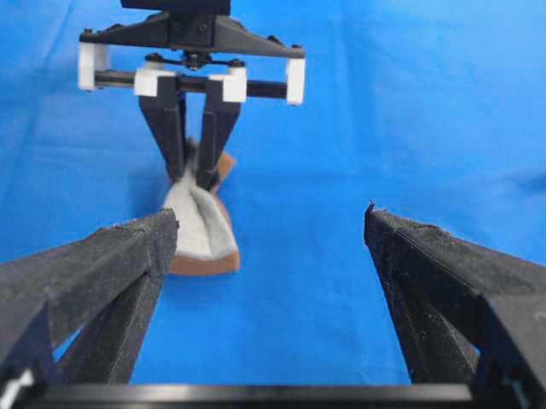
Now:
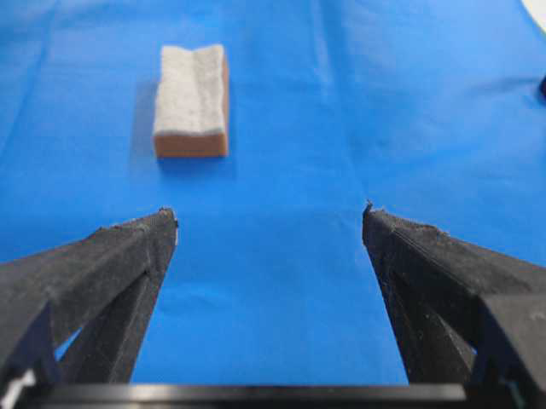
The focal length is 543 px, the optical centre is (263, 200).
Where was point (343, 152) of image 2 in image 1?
[371, 274]
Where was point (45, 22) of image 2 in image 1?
[30, 78]
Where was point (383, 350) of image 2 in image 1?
out of view
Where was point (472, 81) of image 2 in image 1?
[526, 172]
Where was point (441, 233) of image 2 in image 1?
on the gripper
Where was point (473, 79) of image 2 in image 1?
[527, 169]
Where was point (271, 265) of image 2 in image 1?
out of view
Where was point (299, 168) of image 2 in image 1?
[320, 295]
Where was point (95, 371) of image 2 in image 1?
on the gripper
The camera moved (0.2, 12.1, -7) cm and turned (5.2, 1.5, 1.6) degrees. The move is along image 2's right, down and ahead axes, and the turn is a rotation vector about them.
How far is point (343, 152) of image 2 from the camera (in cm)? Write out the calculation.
In image 1: (371, 274)
Lens distortion: small
Without the rotation = (371, 274) rotated by (-5.2, -1.5, -1.6) degrees = (361, 322)
Disparity in y = 322 - 152 = 170 px
Pixels from centre = 322 - 200 = 122 px
Depth = (focal length · move down - pixels from centre · move ahead) / disparity = (543 · 12.1 - 122 · (-7)) / 170 = (6570.3 - (-854)) / 170 = 7424.3 / 170 = 43.7 cm
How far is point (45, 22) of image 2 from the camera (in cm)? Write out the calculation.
In image 1: (30, 78)
Lens distortion: small
Without the rotation = (30, 78) rotated by (-5.2, -1.5, -1.6) degrees = (14, 134)
Disparity in y = 134 - 22 = 112 px
Pixels from centre = 134 - 200 = -66 px
Depth = (focal length · move down - pixels from centre · move ahead) / disparity = (543 · 12.1 - (-66) · (-7)) / 112 = (6570.3 - 462) / 112 = 6108.3 / 112 = 54.5 cm
